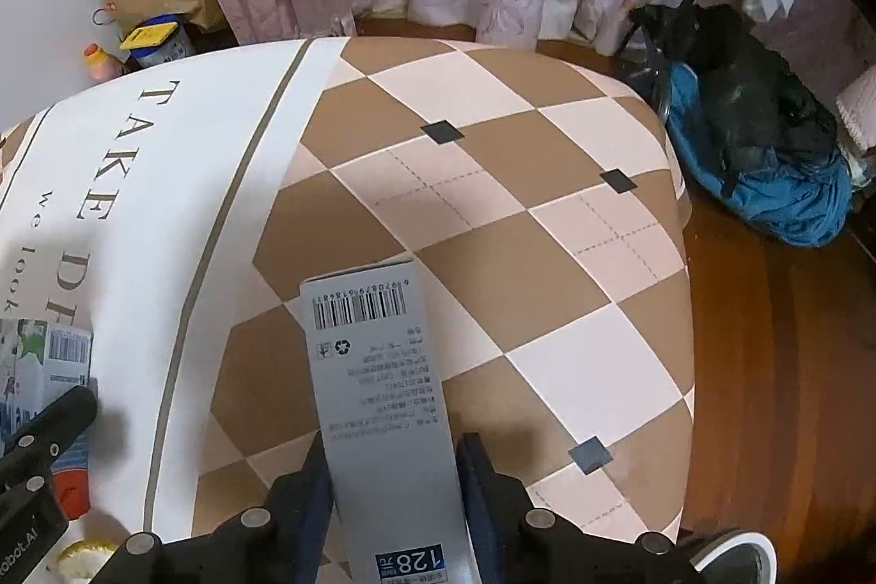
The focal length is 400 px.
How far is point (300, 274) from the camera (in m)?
0.14
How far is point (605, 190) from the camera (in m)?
0.14
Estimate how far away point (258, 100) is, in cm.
15.6
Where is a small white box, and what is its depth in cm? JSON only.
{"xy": [387, 437], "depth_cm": 9.9}
